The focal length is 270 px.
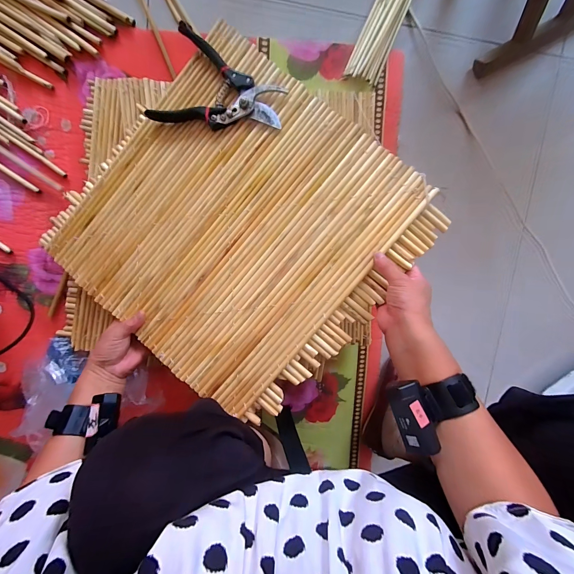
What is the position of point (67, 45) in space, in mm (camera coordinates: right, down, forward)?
(-365, -401, 423)

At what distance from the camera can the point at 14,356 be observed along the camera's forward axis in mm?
499

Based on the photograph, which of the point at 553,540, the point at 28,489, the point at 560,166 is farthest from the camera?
the point at 560,166

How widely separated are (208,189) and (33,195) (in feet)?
1.144

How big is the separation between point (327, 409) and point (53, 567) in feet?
1.611

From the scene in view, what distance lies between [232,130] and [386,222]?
10.44 inches

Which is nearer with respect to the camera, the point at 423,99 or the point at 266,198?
the point at 266,198

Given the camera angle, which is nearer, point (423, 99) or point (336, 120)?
point (336, 120)

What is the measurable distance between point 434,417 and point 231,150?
431mm

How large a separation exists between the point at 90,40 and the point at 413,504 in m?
0.765

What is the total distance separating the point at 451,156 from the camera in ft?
1.809

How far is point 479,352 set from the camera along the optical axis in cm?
65.6

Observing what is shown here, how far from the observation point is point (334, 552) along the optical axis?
19.3 cm

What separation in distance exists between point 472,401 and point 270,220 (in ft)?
1.071

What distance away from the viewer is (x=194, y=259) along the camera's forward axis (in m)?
0.405

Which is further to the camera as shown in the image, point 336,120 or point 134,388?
point 134,388

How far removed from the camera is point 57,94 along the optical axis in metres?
0.439

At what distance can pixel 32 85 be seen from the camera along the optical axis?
43.1 centimetres

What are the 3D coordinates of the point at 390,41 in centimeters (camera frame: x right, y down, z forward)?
(18.8, -44.8, 48.6)

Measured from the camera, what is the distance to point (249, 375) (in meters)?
0.395

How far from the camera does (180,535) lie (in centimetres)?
18.0

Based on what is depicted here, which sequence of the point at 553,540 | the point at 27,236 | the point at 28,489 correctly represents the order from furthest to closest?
the point at 27,236
the point at 28,489
the point at 553,540

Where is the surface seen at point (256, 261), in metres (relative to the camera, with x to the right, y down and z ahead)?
(-0.046, -0.038, 0.397)
